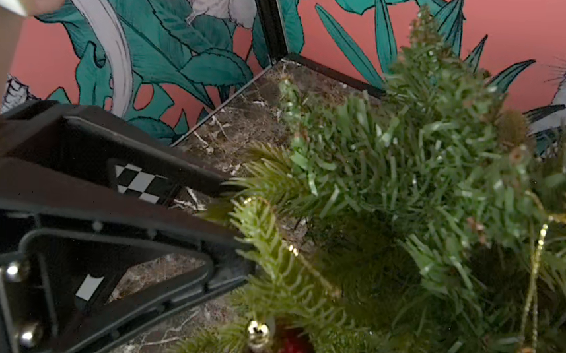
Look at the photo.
Which of the surface at [355, 342] and the surface at [449, 154] is at the front, depth-wise?
Answer: The surface at [449, 154] is nearer the lens.
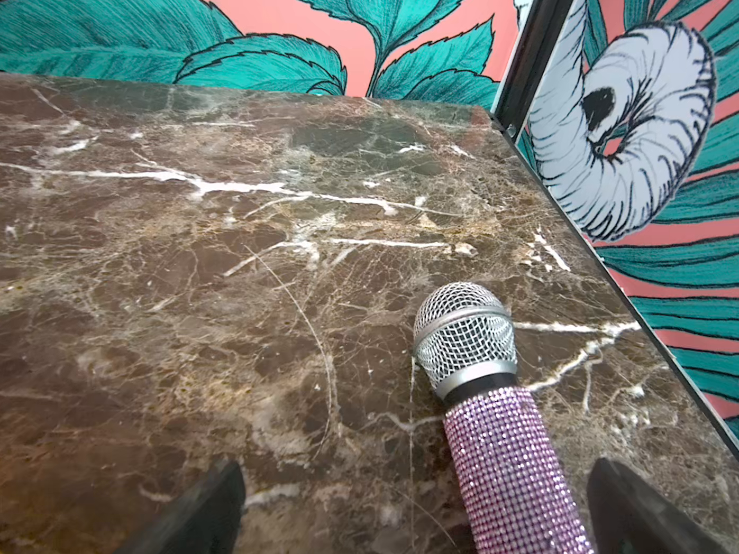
Which of the surface at [622, 102] and the surface at [449, 295] is at the front, depth-wise?
Answer: The surface at [449, 295] is nearer the lens.
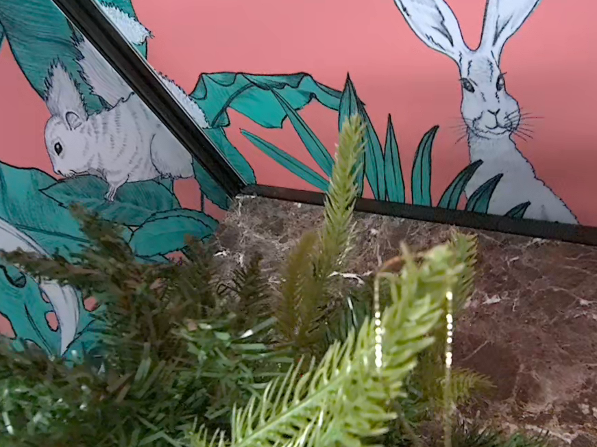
Which of the surface at [295, 55] and the surface at [523, 181] is at the front, depth-wise?
Answer: The surface at [523, 181] is nearer the lens.
